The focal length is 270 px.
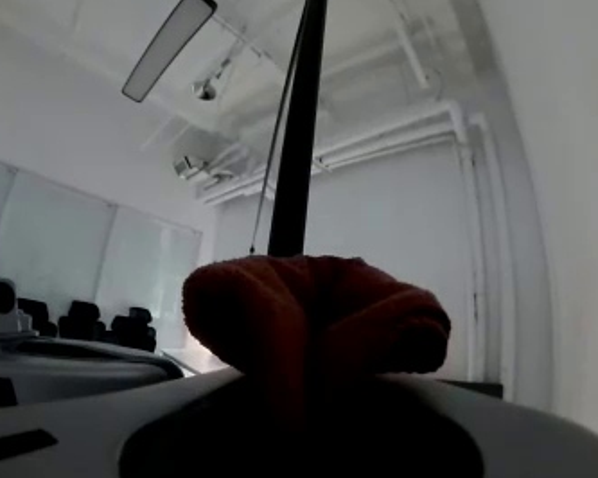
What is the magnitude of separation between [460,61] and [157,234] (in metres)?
3.735

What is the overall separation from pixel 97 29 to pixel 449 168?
356.9 cm

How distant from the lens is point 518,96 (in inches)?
48.91

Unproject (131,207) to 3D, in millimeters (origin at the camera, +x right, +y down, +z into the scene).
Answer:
(-2037, -369, 3004)

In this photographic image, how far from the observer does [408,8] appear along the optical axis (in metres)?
1.561

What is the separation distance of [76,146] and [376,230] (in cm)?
334.1

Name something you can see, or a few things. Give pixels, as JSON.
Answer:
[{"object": "red cloth", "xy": [313, 318]}]

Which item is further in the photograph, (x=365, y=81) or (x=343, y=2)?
(x=365, y=81)

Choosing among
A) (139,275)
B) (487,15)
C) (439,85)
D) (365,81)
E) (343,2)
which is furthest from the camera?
(139,275)

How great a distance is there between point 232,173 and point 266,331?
11.203 feet

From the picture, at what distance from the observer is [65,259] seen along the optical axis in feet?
7.860

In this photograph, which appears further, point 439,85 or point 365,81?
point 365,81

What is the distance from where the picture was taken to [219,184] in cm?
346.1

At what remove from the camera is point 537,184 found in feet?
4.326

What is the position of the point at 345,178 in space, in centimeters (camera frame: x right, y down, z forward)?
(44.9, -57.9, 254.3)

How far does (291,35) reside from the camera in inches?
79.74

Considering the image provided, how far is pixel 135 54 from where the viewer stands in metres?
2.293

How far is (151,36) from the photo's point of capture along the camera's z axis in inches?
82.63
